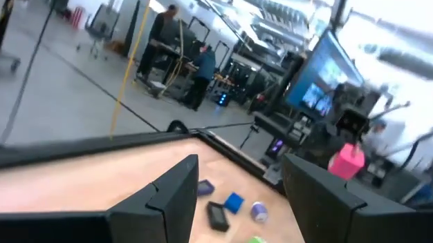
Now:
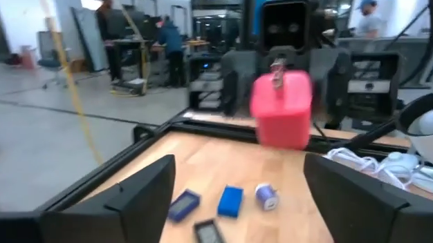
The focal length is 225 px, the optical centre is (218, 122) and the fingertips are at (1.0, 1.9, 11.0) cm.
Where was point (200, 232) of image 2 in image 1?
[212, 208]
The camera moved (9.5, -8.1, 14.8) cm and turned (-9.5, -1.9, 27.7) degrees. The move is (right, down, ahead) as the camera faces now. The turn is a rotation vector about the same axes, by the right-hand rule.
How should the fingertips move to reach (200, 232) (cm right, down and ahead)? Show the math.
Match in image 1: (212, 208)
Lens distortion: small
Corrected for the turn = (212, 208) rotated by (9.5, 1.9, -27.7) degrees = (250, 161)
Parallax in y = 161 - 232 = -71 px
Pixels from centre = 161 - 122 = 39 px
Depth = (focal length * move down - pixels from centre * move ahead) / parallax = (225 * (-8.1) - 39 * 14.8) / (-71) = (-1822.5 - 577.2) / (-71) = -2399.7 / (-71) = 33.8 cm
Right of the camera = (x - centre x) * depth / focal length = (200 - 218) * 33.8 / 225 = -2.7 cm
Down from the camera = (y - centre y) * depth / focal length = (232 - 122) * 33.8 / 225 = 16.5 cm
Offset = (right, down, depth) - fingertips = (-2.7, 16.5, 33.8) - (1.0, 1.9, 11.0) = (-3.7, 14.6, 22.8) cm
Between the fingers? no
